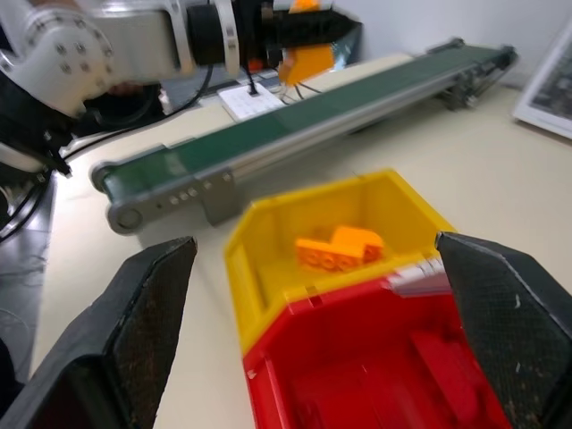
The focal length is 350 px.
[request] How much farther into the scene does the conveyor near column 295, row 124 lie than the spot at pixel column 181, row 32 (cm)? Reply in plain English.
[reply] The conveyor near column 295, row 124 is 16.3 cm farther back.
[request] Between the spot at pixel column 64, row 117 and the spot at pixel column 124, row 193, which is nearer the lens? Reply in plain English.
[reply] The spot at pixel column 64, row 117 is in front.
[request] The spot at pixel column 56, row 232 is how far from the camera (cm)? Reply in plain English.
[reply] 41.9 cm, roughly.
